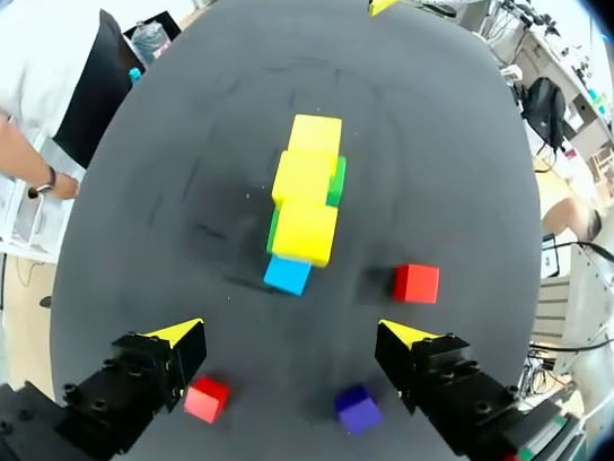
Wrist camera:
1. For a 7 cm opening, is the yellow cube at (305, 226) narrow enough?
yes
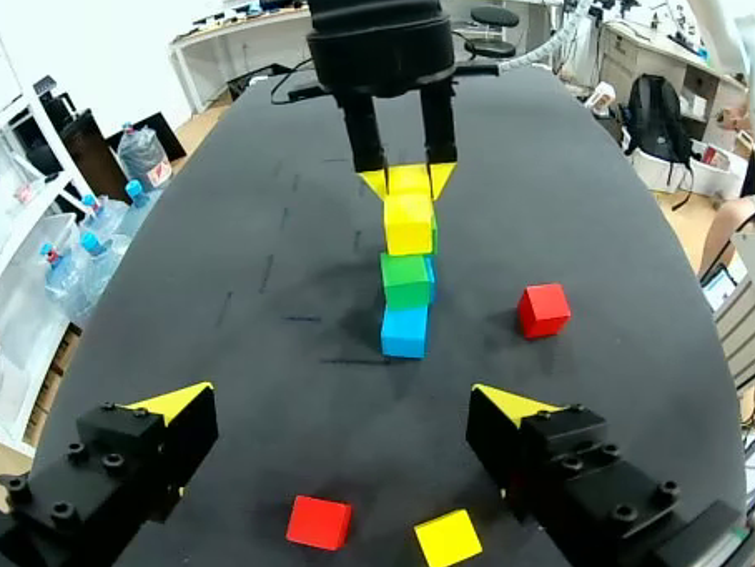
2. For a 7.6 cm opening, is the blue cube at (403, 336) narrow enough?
yes
